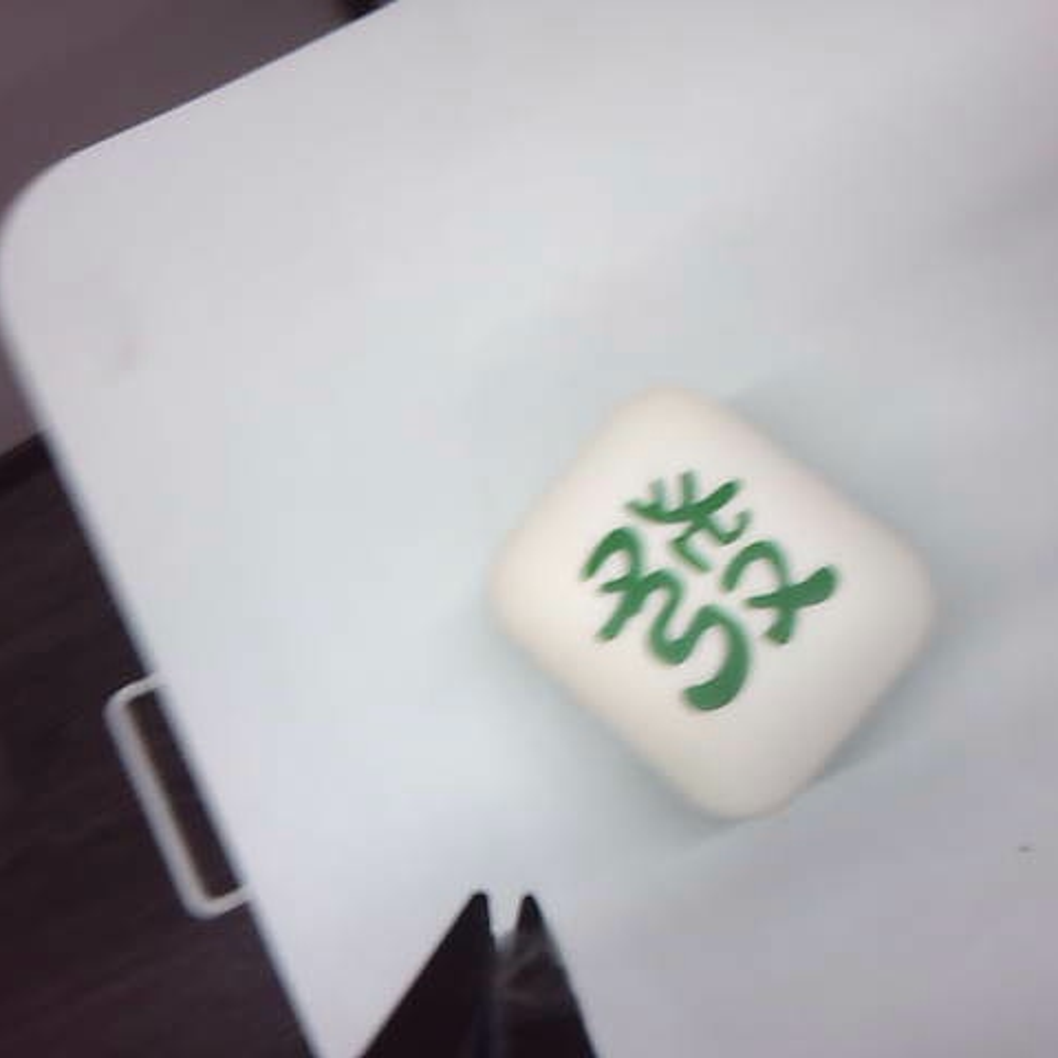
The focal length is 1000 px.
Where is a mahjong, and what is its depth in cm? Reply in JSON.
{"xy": [710, 598], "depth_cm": 24.2}
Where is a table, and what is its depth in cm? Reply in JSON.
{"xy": [426, 265], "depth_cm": 34.5}
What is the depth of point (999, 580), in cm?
28.9
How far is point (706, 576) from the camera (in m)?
0.24
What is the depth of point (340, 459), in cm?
33.5
